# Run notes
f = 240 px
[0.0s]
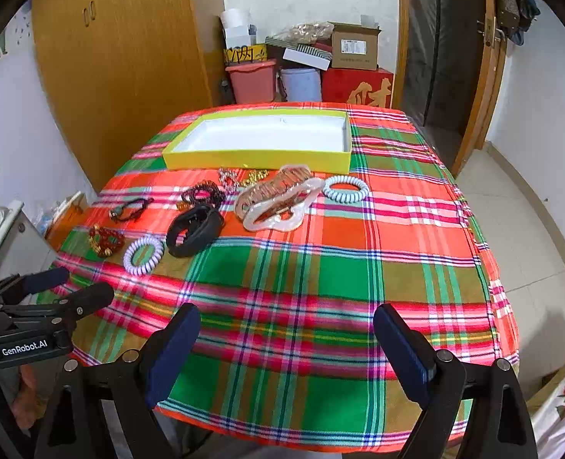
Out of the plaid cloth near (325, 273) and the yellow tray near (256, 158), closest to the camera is the plaid cloth.
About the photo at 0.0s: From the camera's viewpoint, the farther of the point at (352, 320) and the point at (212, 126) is the point at (212, 126).
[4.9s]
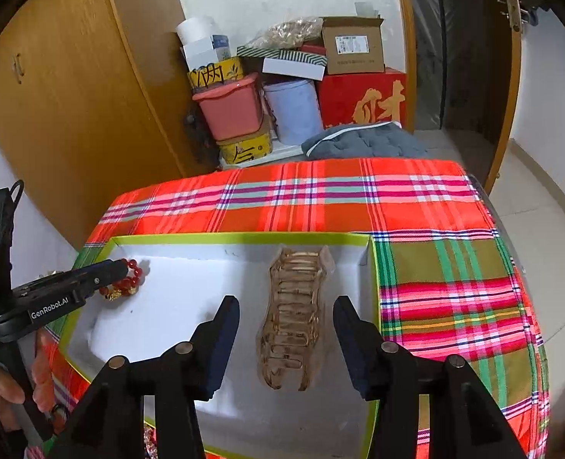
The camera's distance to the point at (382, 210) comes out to 22 centimeters.
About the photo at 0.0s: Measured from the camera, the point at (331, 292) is 19 centimeters away.
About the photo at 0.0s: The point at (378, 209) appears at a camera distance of 25 centimeters.
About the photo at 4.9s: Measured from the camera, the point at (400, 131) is 70 centimeters away.
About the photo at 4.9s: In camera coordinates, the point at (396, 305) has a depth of 15 centimeters.
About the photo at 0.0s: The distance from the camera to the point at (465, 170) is 116 centimeters.
